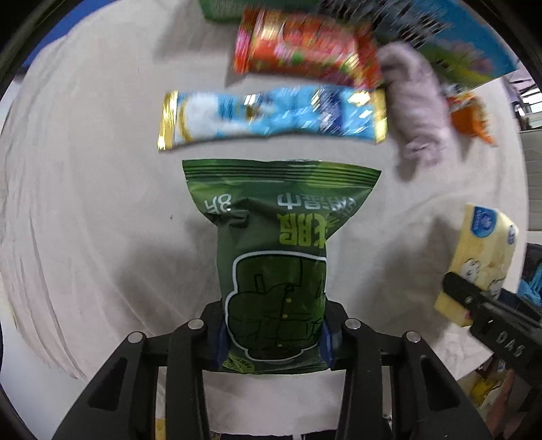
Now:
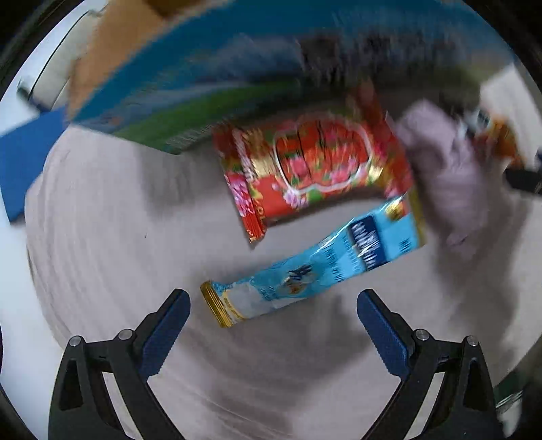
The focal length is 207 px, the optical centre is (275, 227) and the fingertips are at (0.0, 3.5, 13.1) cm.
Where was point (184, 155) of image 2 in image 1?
[211, 24]
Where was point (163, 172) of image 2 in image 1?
[185, 28]
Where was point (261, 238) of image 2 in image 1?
[240, 75]
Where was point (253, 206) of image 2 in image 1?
[247, 49]
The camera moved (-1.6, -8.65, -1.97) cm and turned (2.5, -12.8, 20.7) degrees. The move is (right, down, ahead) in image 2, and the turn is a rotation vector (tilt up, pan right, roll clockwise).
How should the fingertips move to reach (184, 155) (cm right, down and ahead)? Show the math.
In image 1: (211, 24)
Lens distortion: too large to triangulate
Depth by eye ≈ 14.5 cm
Right of the camera ≈ -7.2 cm
Down from the camera ≈ -5.6 cm
Offset = (right, down, depth) − fingertips = (-7.2, -5.6, 14.5) − (0.0, 3.5, 13.1) = (-7.2, -9.1, 1.4) cm
Between the fingers? no
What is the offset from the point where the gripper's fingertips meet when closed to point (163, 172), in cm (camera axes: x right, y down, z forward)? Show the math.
In image 1: (185, 28)
Lens distortion: too large to triangulate
Depth by eye ≈ 14.8 cm
Right of the camera ≈ -9.2 cm
Down from the camera ≈ -4.5 cm
Offset = (right, down, depth) − fingertips = (-9.2, -4.5, 14.8) − (0.0, 3.5, 13.1) = (-9.2, -8.0, 1.7) cm
Between the fingers? no
